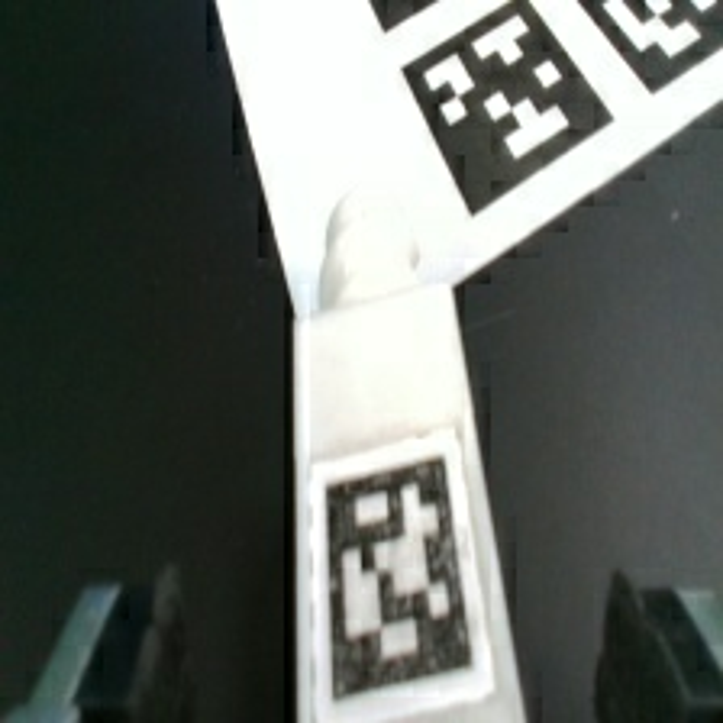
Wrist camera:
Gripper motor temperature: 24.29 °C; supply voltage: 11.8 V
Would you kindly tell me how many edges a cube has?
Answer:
A cube has 12 edges.
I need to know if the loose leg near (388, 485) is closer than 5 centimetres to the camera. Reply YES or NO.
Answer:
NO
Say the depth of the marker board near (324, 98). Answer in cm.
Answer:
17.4
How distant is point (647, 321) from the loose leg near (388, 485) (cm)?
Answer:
7.9
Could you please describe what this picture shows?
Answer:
It shows a close view of a white bar with a black-and-white square-patterned marker on it, lying on a dark surface next to a white sheet with similar markers, with blurry gripper fingers at the lower edges.
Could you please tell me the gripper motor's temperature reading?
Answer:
The gripper motor temperature reads 24.29 °C.
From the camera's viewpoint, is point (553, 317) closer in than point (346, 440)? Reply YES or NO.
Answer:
NO
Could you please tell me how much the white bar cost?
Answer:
Sorry, the photo can't show its price.
